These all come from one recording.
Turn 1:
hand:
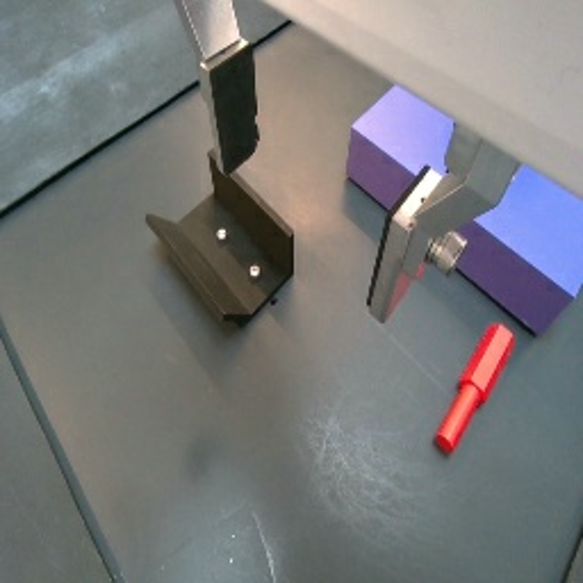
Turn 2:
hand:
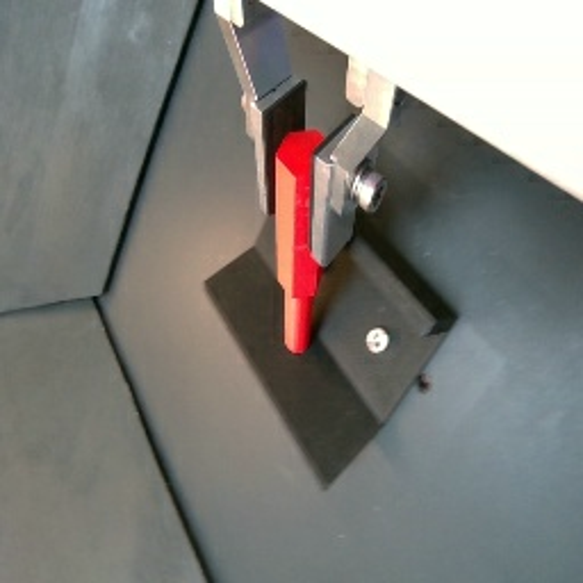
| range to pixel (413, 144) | 18.6 cm |
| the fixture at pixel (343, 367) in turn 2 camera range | 20.2 cm |
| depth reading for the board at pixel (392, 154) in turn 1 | 35.3 cm |
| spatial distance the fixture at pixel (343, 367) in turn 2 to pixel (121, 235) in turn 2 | 26.6 cm |
